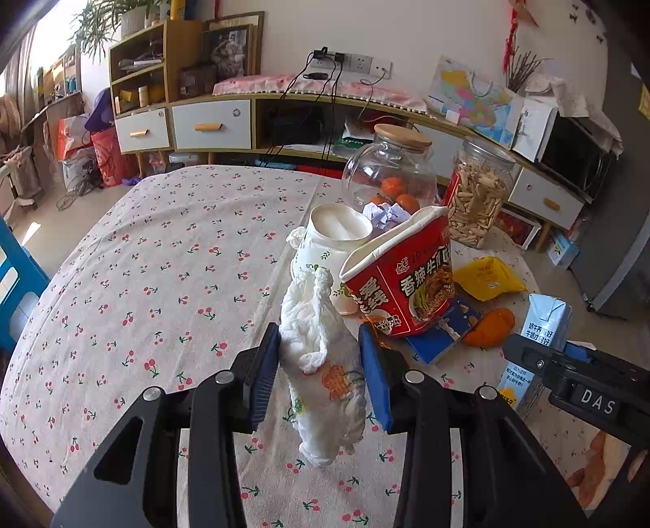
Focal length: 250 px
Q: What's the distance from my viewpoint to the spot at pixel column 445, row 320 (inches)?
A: The spot at pixel column 445, row 320 sits 9 inches from the camera.
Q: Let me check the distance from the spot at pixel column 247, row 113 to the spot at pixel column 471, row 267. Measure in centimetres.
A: The segment joining the spot at pixel column 247, row 113 and the spot at pixel column 471, row 267 has a length of 85 centimetres.
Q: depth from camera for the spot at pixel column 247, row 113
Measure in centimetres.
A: The camera is separated from the spot at pixel column 247, row 113 by 74 centimetres.
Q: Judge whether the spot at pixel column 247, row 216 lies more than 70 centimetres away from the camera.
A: no
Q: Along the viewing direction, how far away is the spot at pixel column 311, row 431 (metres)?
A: In camera coordinates, the spot at pixel column 311, row 431 has a depth of 0.09 metres.
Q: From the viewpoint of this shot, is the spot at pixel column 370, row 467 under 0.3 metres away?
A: yes
